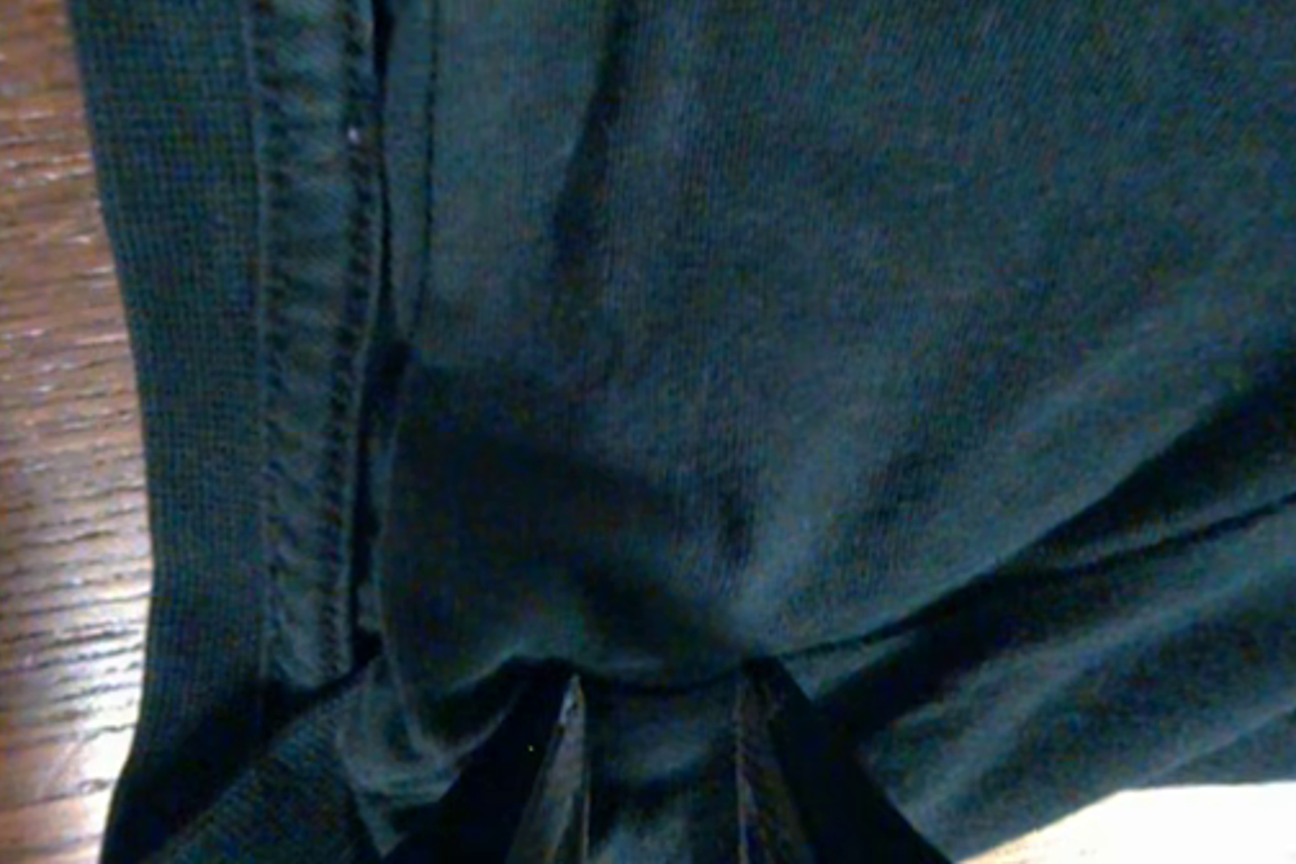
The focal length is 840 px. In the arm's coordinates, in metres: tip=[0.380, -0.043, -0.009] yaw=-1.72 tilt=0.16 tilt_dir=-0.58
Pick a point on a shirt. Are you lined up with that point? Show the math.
Shirt: pixel (873, 273)
Spot straight below the gripper: (658, 671)
Error right in the image ≈ 0.022 m
Error up in the image ≈ 0.048 m
Image right, in the arm's axes = (cos(yaw), sin(yaw)) = (cos(-1.72), sin(-1.72)) = (-0.149, -0.989)
Image up, in the arm's axes = (-sin(yaw), cos(yaw)) = (0.989, -0.149)
Move = error right × image right + error up × image up = 0.022 × (-0.149, -0.989) + 0.048 × (0.989, -0.149) = (0.044, -0.029) m
New position = tip + move = (0.380, -0.043) + (0.044, -0.029) = (0.424, -0.072) m
Length of the move = √(0.044² + (-0.029)²) = 0.053 m
Lined up (within 0.02 m)? 0.053 ≥ 0.02, so no
